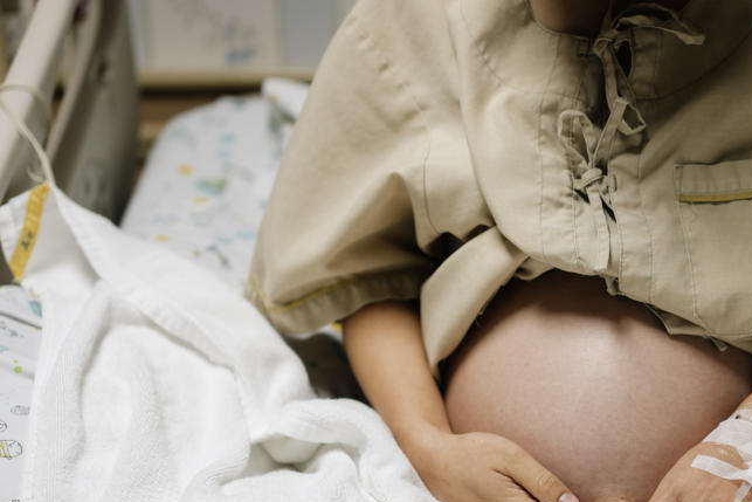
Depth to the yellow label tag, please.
1.20m
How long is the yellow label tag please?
0.09m
